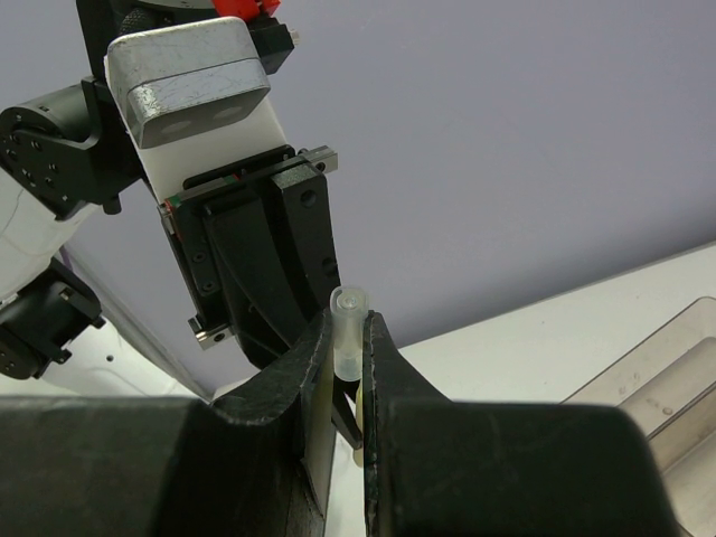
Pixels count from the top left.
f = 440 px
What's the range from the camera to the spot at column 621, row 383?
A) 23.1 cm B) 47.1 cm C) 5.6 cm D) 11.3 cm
B) 47.1 cm
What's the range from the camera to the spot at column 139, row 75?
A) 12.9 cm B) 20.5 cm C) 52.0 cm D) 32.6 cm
A) 12.9 cm
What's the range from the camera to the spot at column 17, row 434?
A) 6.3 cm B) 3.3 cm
B) 3.3 cm
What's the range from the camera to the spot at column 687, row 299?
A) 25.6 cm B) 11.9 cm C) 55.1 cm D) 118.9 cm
C) 55.1 cm
